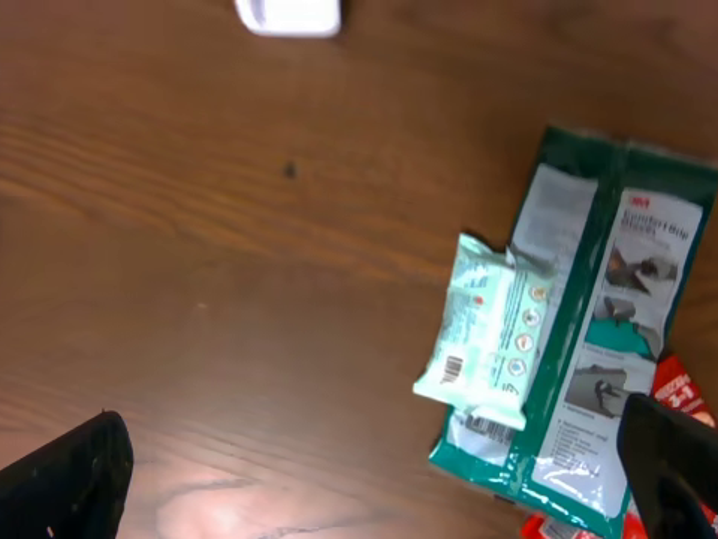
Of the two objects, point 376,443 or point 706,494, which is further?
point 376,443

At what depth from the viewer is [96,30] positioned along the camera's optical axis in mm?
451

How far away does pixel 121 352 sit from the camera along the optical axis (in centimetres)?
40.3

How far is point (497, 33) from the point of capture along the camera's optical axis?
436 millimetres

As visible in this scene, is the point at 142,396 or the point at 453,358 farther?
the point at 142,396

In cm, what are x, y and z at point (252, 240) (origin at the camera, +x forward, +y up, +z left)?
(41.4, 2.5, 9.1)

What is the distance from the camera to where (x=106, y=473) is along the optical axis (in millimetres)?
88

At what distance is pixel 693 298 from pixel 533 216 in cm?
14.7

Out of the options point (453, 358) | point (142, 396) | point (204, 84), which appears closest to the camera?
point (453, 358)

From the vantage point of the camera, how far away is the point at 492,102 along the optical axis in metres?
0.426

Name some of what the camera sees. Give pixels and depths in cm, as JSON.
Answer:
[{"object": "small pack", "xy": [494, 337], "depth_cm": 36.3}, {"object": "larger pack", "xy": [606, 330], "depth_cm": 35.7}]

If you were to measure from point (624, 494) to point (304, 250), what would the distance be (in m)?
0.296

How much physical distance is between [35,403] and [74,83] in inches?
11.24

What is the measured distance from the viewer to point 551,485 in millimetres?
343

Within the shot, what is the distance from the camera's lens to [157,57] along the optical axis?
0.444m

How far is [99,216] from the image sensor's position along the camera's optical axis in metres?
0.422

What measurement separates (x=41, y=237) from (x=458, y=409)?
382 millimetres

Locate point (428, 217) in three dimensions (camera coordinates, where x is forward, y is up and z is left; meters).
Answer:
(0.411, 0.044, -0.059)
